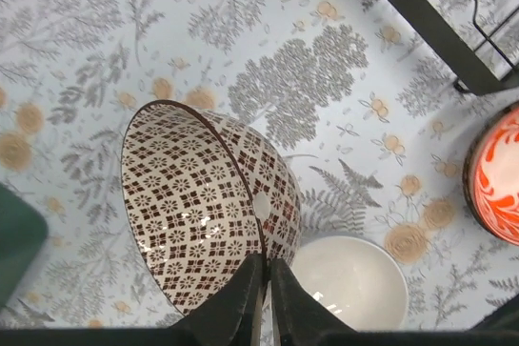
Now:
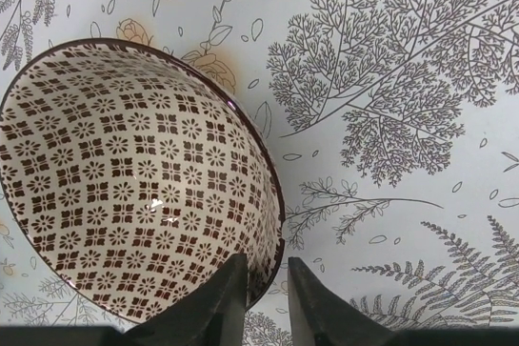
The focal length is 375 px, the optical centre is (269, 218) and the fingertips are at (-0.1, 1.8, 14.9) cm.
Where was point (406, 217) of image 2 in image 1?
[301, 165]
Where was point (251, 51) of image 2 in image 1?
[220, 89]
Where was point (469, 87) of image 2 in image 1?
[317, 99]
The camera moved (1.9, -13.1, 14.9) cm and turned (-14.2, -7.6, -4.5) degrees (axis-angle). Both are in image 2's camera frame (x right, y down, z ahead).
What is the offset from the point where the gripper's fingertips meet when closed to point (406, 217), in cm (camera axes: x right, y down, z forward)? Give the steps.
Same point in image 1: (301, 165)
Lens distortion: small
With the camera's turn undone = (301, 165) rotated by (14.2, 7.6, 4.5) degrees = (365, 67)
Disparity in y = 67 - 217 = -150 px
Pixels from centre = 67 - 218 = -151 px
Depth = (focal length · move down - pixels from centre · move ahead) / disparity = (375 · (-13.1) - (-151) · 14.9) / (-150) = (-4912.5 - (-2249.9)) / (-150) = -2662.6 / (-150) = 17.8 cm
Right of the camera = (x - centre x) · depth / focal length = (406 - 269) · 17.8 / 375 = 6.5 cm
Down from the camera = (y - centre y) · depth / focal length = (217 - 218) · 17.8 / 375 = 0.0 cm
From the fingertips = (right, down, depth) - fingertips = (6.5, 0.0, 17.8) - (-0.1, 1.8, 14.9) = (6.6, -1.8, 2.9) cm
Between the fingers? no
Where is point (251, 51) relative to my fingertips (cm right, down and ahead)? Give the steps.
Same point in image 1: (220, 89)
Lens distortion: small
With the camera's turn undone = (220, 89) rotated by (14.2, 7.6, 4.5) degrees = (283, -28)
Disparity in y = -28 - 51 = -79 px
Pixels from centre = -28 - 218 = -246 px
Depth = (focal length · move down - pixels from centre · move ahead) / disparity = (375 · (-13.1) - (-246) · 14.9) / (-79) = (-4912.5 - (-3665.4)) / (-79) = -1247.1 / (-79) = 15.8 cm
Right of the camera = (x - centre x) · depth / focal length = (251 - 269) · 15.8 / 375 = -0.8 cm
Down from the camera = (y - centre y) · depth / focal length = (51 - 218) · 15.8 / 375 = -7.0 cm
From the fingertips = (right, down, depth) - fingertips = (-0.8, -7.0, 15.8) - (-0.1, 1.8, 14.9) = (-0.7, -8.8, 0.9) cm
Between the fingers? no
